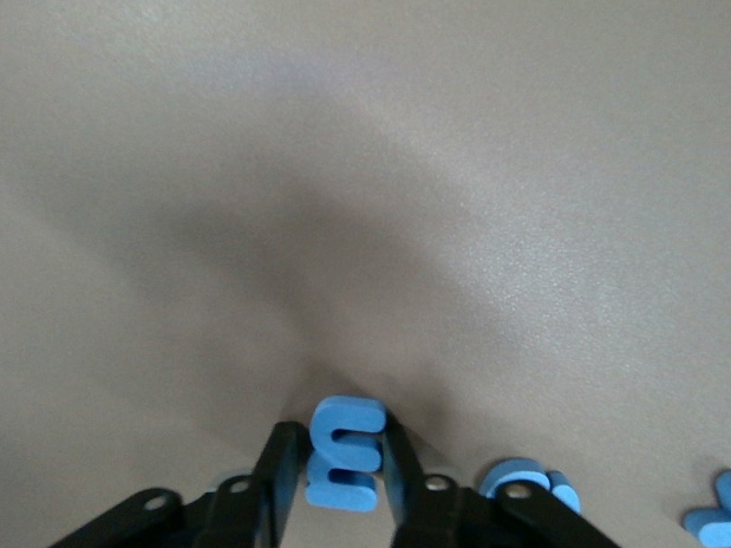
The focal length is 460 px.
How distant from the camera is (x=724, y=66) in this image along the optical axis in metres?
0.134

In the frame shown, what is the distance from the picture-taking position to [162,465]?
156 millimetres

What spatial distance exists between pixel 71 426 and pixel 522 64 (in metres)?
0.189

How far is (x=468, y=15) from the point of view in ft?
0.447

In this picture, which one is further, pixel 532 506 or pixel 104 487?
pixel 104 487

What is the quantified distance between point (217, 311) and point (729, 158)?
0.165 meters

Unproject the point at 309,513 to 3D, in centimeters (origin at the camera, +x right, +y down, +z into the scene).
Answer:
(-1.9, 8.2, 15.4)

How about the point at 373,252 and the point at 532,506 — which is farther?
the point at 373,252

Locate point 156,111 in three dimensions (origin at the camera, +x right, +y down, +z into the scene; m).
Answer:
(-0.066, -0.051, 0.144)

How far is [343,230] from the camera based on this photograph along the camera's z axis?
144 mm

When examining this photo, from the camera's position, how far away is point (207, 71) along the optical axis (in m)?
0.142

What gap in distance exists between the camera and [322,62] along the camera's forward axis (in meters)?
0.140

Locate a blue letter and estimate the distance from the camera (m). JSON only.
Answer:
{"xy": [344, 451], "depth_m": 0.142}

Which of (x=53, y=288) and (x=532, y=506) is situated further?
(x=53, y=288)

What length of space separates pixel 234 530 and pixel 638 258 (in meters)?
0.134

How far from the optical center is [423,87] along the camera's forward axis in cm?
13.9

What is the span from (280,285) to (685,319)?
12.9 centimetres

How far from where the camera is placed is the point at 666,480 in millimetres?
146
